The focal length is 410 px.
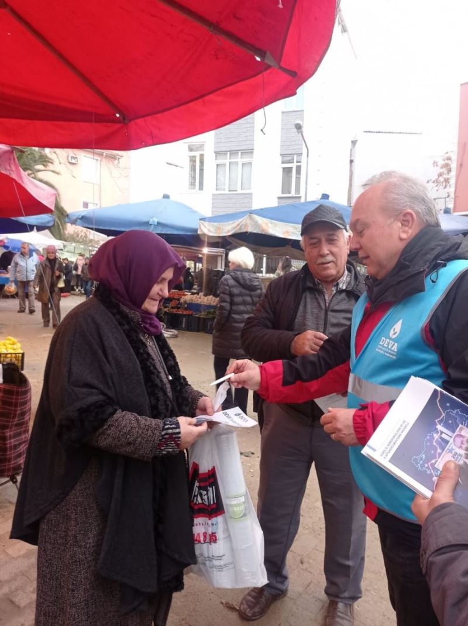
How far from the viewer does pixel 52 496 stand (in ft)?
4.89

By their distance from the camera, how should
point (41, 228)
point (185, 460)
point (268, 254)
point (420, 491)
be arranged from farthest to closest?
1. point (268, 254)
2. point (41, 228)
3. point (185, 460)
4. point (420, 491)

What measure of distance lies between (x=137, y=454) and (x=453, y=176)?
56.4ft

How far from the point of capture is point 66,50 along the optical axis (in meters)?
2.05

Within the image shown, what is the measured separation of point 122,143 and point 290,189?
1699 centimetres

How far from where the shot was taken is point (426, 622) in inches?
56.5

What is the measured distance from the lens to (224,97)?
2.20 m

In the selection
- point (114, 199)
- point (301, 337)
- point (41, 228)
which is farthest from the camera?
point (114, 199)

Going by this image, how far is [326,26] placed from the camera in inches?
62.7

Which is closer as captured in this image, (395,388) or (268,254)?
(395,388)

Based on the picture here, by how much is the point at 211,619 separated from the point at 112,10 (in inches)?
121

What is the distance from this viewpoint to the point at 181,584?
1.62 m

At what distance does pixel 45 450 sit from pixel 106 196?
105 ft

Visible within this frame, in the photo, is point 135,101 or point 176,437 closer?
point 176,437

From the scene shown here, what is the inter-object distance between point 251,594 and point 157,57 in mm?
2897

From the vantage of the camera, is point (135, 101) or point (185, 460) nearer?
point (185, 460)

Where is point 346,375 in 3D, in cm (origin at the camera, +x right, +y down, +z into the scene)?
(55, 31, 203)

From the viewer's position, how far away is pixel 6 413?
2.96m

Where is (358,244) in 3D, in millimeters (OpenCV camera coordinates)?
(489, -269, 1615)

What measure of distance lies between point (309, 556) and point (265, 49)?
305 centimetres

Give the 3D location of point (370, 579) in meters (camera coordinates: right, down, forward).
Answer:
(0.89, 1.74, 2.69)

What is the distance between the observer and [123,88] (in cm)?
223

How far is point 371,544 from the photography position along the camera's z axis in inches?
121
